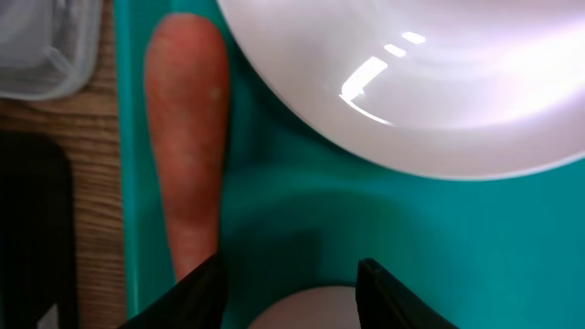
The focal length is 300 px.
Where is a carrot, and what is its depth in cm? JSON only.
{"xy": [186, 71], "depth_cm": 10.0}
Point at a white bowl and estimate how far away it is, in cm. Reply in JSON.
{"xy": [437, 83], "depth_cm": 11.8}
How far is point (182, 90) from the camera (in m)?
0.100
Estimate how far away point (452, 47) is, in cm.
11.5
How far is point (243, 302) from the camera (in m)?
0.145
